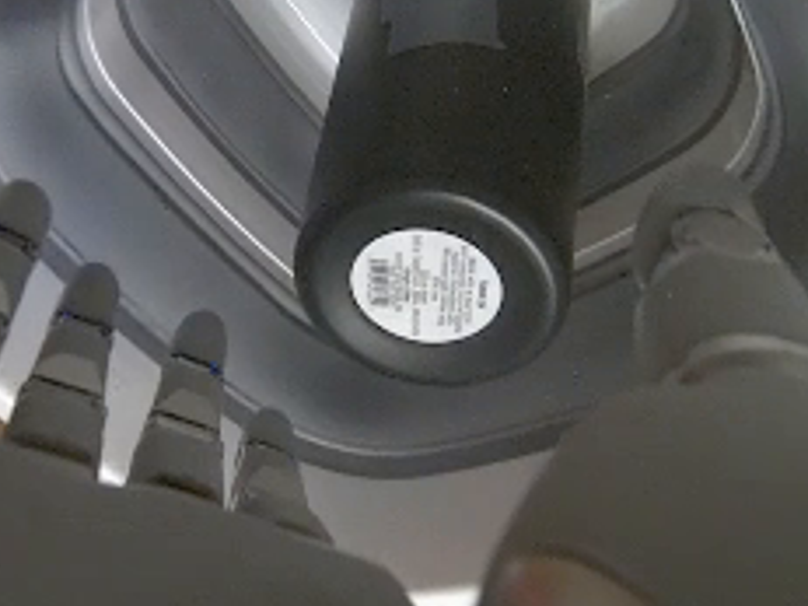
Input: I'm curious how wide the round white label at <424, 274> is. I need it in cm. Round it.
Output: 4 centimeters
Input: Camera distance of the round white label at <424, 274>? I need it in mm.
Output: 191 millimeters
